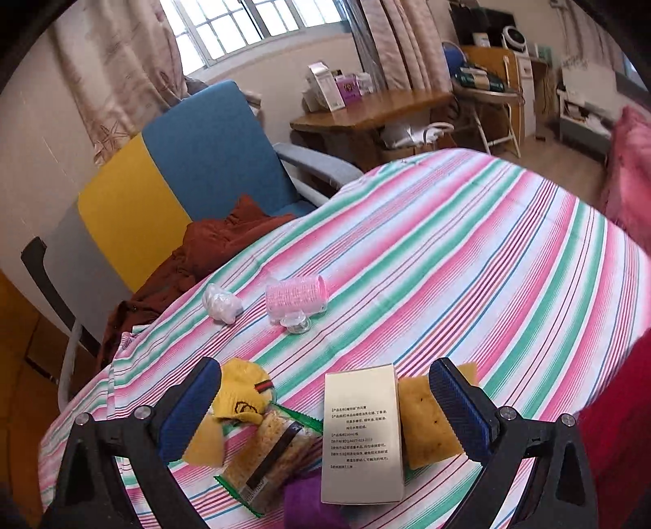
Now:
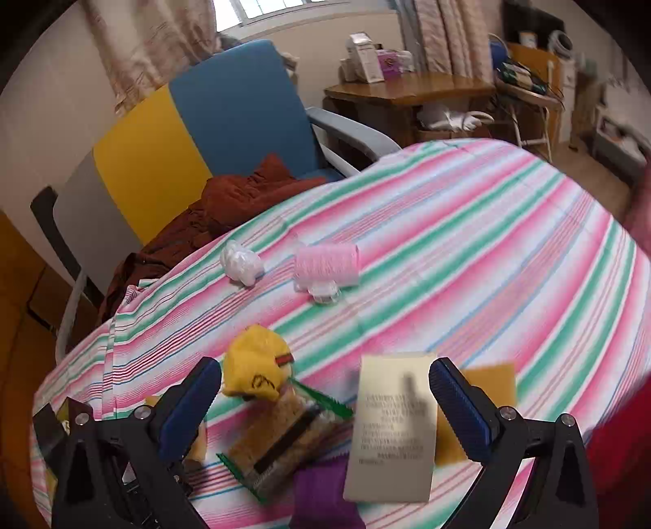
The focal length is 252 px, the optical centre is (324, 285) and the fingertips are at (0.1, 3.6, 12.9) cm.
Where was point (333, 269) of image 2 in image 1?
[300, 300]
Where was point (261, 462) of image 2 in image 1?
[252, 479]
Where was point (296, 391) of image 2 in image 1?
[278, 413]
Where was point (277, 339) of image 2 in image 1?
[256, 369]
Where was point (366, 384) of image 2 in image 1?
[331, 398]
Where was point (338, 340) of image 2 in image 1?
[312, 364]
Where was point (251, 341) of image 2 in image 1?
[230, 371]
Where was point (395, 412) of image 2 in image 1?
[358, 421]
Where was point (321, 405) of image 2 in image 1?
[300, 423]
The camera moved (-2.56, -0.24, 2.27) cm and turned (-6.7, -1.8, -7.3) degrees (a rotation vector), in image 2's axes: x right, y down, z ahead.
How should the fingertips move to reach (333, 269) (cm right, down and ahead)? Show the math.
Same point in image 1: (300, 300)
Lens distortion: small
With the camera's turn undone = (300, 300) rotated by (6.7, 1.8, 7.3) degrees = (308, 268)
Shift in x = 308 - 333 = -25 px
Pixels from centre = 308 - 324 = -16 px
Depth = (focal length * move right - pixels from centre * move ahead) / shift = (252 * (-2.56) - (-16) * 2.27) / (-25) = (-645.12 - (-36.32)) / (-25) = -608.8 / (-25) = 24.4 cm
Right of the camera = (x - centre x) * depth / focal length = (333 - 324) * 24.4 / 252 = 0.9 cm
Down from the camera = (y - centre y) * depth / focal length = (269 - 285) * 24.4 / 252 = -1.5 cm
Offset = (right, down, depth) - fingertips = (0.9, -1.5, 24.4) - (0.1, 3.6, 12.9) = (0.8, -5.1, 11.5) cm
Between the fingers? no
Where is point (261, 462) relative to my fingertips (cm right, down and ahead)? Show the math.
Same point in image 1: (252, 479)
Lens distortion: too large to triangulate
Depth: about 15.8 cm
Right of the camera: about -4.9 cm
Down from the camera: about 13.9 cm
Offset = (right, down, depth) - fingertips = (-4.9, 13.9, 15.8) - (0.1, 3.6, 12.9) = (-5.0, 10.3, 2.9) cm
Between the fingers? no
